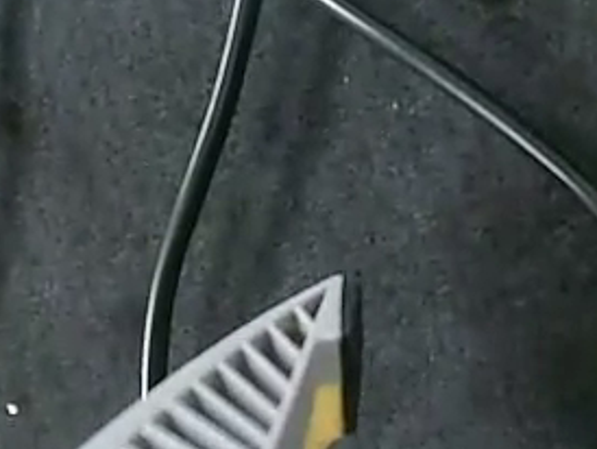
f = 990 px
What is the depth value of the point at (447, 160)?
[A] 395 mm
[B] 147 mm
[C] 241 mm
B
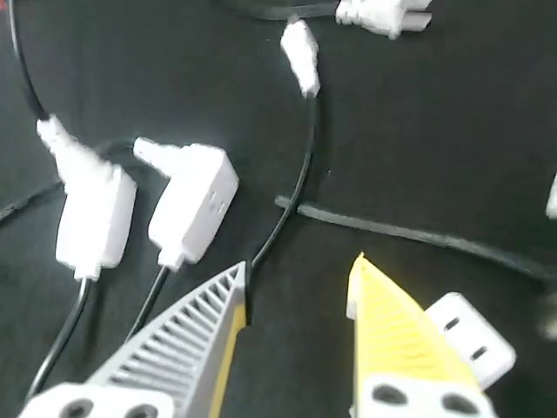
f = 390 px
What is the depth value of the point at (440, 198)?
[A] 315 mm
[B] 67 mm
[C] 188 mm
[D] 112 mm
C
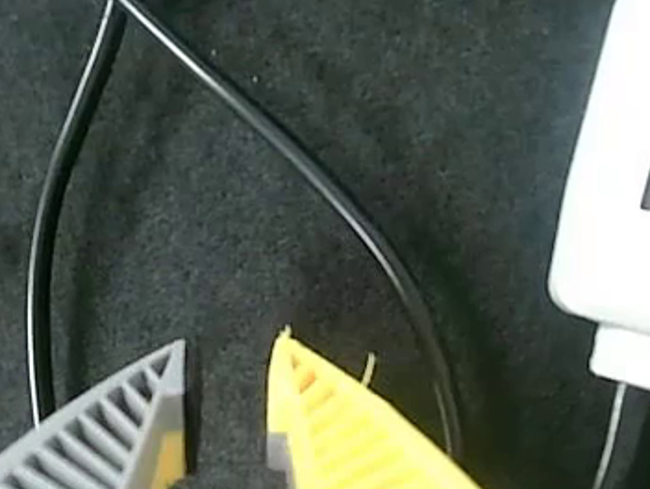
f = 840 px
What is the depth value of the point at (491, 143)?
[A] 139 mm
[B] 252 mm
A
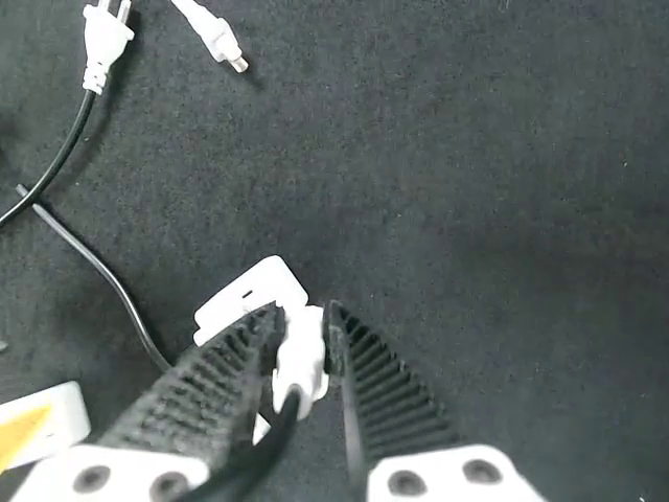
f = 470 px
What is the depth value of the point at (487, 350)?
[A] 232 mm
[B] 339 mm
A
